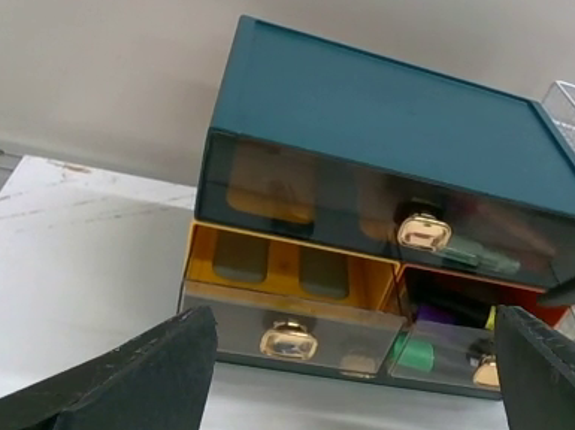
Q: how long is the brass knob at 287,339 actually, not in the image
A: Around 3.8cm.
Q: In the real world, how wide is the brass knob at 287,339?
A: Around 2.6cm.
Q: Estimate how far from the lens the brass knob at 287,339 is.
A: Around 40.4cm.
